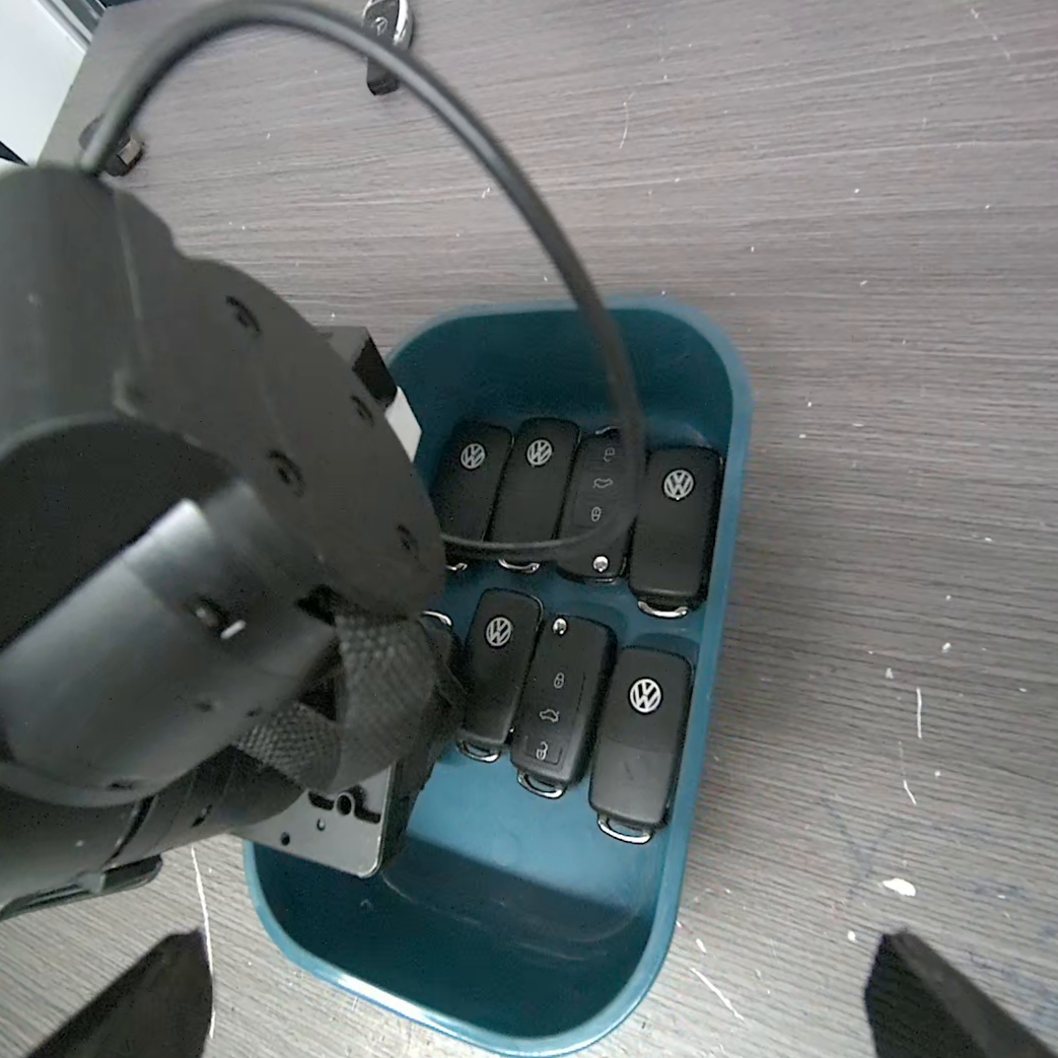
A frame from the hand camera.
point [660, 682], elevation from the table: 2.7cm.
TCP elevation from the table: 18.2cm.
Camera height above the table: 28.2cm.
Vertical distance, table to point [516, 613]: 2.6cm.
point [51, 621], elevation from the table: 23.2cm.
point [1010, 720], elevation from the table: 0.0cm.
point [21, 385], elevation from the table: 24.8cm.
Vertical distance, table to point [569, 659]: 2.5cm.
